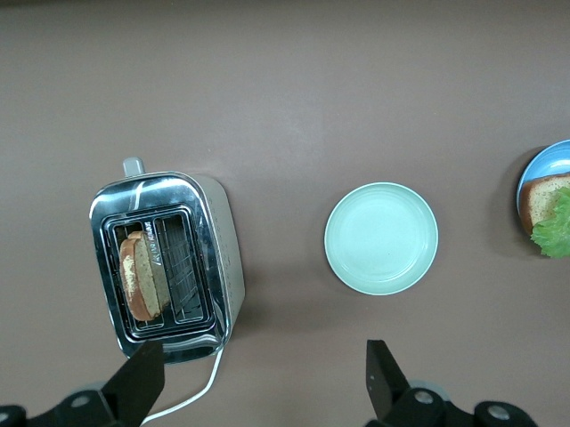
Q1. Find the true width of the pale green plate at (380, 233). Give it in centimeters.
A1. Roughly 20 centimeters

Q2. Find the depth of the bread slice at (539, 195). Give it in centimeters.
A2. Roughly 58 centimeters

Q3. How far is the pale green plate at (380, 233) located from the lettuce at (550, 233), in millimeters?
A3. Roughly 272 millimeters

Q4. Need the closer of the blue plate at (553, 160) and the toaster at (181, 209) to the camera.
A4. The toaster

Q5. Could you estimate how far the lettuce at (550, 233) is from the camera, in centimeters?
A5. Roughly 56 centimeters

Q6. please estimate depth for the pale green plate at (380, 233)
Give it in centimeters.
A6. Roughly 61 centimeters

